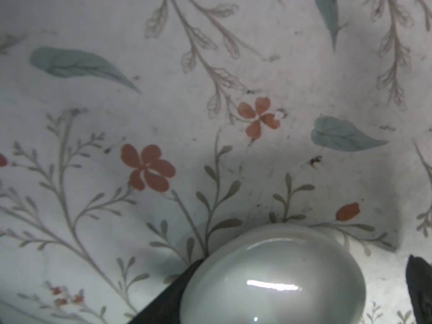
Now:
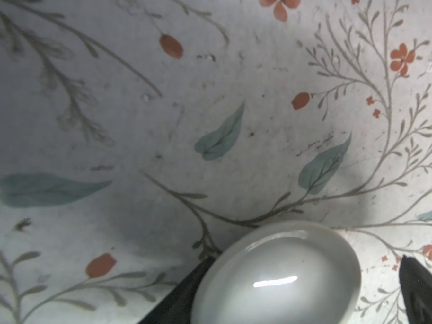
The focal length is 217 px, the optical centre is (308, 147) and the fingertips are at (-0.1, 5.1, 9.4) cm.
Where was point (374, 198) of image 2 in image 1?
out of view
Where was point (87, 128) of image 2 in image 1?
[394, 90]
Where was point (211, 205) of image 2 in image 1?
out of view
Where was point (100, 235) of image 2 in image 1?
[360, 185]
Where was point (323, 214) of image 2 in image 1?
out of view
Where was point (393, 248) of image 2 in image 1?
out of view
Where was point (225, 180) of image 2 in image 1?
out of view
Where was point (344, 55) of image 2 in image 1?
out of view
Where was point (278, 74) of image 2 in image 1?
out of view
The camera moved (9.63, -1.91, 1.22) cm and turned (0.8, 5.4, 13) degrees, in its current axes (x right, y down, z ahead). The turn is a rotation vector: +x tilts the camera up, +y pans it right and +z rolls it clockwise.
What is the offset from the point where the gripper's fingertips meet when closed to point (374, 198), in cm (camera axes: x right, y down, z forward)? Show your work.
Match in image 1: out of view, so can't triangulate
Depth by eye ~ 11.1 cm
Right of the camera = (x - centre x) * depth / focal length = (374 - 308) * 11.1 / 217 = 3.4 cm
Down from the camera = (y - centre y) * depth / focal length = (198 - 147) * 11.1 / 217 = 2.6 cm
From the fingertips = (right, down, depth) - fingertips = (3.4, 2.6, 11.1) - (-0.1, 5.1, 9.4) = (3.5, -2.5, 1.7) cm
Would closing now pinch that exact spot? no
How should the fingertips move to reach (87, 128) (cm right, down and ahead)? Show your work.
Match in image 1: (394, 90)
Lens distortion: small
Corrected for the turn = (394, 90) rotated by (-0.8, -5.4, -13) degrees = (357, 80)
Parallax in x = 357 - 87 = 270 px
Pixels from centre = 357 - 308 = 49 px
Depth = (focal length * move right - pixels from centre * move ahead) / parallax = (217 * 9.63 - 49 * 1.22) / 270 = (2089.71 - 59.78) / 270 = 2029.93 / 270 = 7.5 cm
Right of the camera = (x - centre x) * depth / focal length = (87 - 308) * 7.5 / 217 = -7.6 cm
Down from the camera = (y - centre y) * depth / focal length = (128 - 147) * 7.5 / 217 = -0.7 cm
From the fingertips = (right, down, depth) - fingertips = (-7.6, -0.7, 7.5) - (-0.1, 5.1, 9.4) = (-7.5, -5.8, -1.9) cm
Would closing now pinch that exact spot? no
